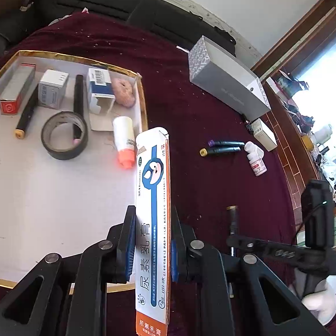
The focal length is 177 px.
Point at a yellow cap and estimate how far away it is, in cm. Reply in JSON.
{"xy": [20, 134], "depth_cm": 17.0}
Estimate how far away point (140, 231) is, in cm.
10.1
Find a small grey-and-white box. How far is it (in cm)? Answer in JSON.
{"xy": [52, 89], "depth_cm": 18.5}
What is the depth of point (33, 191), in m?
0.159
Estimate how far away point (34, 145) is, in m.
0.180
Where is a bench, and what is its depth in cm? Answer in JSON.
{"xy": [206, 122], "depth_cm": 38.5}
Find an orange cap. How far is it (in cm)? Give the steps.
Location: (126, 158)
Edge pixels: (126, 148), (126, 168)
Span in the image = 168 - 148 = 20 px
Real span ≈ 2.5 cm
Distance from the camera = focal length · real span / span in the image = 177 · 2.5 / 20 = 22.1 cm
